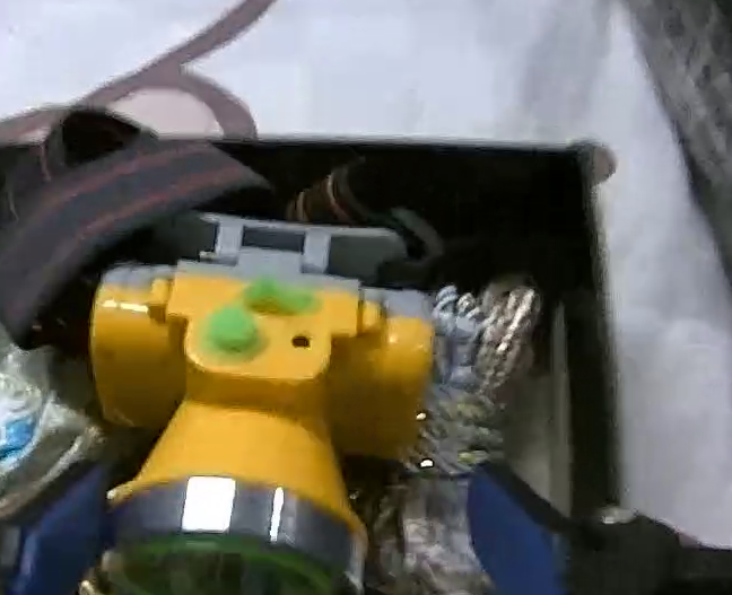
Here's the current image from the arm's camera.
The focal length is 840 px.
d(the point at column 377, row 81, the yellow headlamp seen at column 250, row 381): 177 mm
